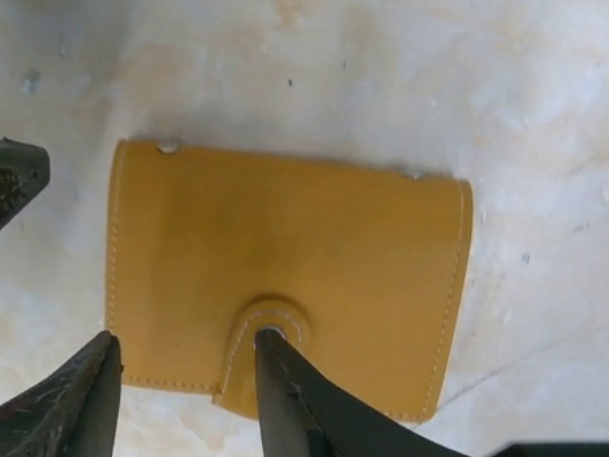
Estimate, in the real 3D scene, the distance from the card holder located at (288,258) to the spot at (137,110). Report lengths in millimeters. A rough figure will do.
67 mm
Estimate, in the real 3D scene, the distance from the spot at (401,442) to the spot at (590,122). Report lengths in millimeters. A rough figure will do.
141 mm
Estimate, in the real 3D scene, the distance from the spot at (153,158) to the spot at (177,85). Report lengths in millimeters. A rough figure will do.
26 mm
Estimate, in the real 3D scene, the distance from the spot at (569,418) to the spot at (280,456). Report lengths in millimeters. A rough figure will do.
132 mm
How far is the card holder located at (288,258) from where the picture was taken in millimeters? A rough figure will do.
172 mm
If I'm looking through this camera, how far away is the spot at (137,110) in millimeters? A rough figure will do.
181 mm
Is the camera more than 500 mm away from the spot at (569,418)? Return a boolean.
False
